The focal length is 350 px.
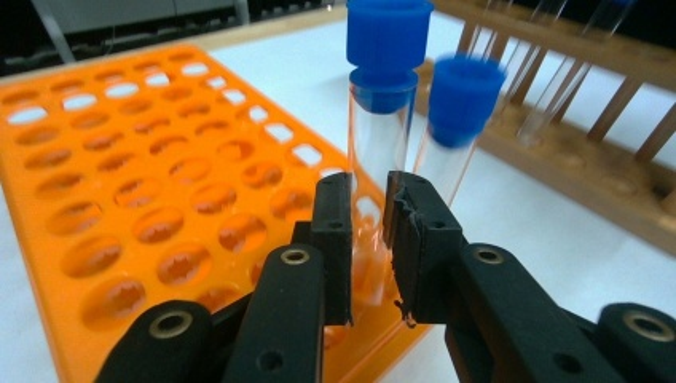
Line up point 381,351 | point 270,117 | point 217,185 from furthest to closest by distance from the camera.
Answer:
1. point 270,117
2. point 217,185
3. point 381,351

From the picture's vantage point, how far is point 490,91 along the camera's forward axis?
0.076 meters

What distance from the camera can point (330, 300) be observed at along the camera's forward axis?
82 mm

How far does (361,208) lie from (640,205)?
208mm

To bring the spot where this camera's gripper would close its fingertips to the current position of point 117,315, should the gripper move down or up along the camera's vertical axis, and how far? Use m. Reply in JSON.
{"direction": "down", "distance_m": 0.030}

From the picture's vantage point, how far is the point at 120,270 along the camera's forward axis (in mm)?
115

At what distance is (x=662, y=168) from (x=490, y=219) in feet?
0.420

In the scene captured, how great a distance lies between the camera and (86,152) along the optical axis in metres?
0.157

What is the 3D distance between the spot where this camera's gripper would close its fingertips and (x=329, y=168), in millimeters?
50

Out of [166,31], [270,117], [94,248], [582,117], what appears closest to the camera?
[94,248]

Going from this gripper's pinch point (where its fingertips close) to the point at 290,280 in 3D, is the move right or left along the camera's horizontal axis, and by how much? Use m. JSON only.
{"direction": "left", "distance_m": 0.018}

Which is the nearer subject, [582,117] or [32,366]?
[32,366]

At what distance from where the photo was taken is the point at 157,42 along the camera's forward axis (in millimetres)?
1864

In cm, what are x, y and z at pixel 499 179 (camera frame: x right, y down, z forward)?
(10.9, -0.9, 23.3)

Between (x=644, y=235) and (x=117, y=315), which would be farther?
(x=644, y=235)

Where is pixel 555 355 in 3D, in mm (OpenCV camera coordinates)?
(30, 23, 48)

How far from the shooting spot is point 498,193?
0.222 metres

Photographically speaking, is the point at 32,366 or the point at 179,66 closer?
the point at 32,366

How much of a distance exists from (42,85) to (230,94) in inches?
4.18

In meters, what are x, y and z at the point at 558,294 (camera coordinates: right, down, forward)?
(0.110, 0.051, 0.172)

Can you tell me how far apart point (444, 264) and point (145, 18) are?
1771 mm

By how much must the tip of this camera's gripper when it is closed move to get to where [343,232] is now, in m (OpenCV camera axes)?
(-0.008, 0.001, -0.039)

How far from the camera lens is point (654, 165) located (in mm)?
228

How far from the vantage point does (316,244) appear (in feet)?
0.248

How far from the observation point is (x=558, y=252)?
191 mm

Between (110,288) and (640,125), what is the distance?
0.385 m

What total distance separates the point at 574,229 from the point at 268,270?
20.6 centimetres
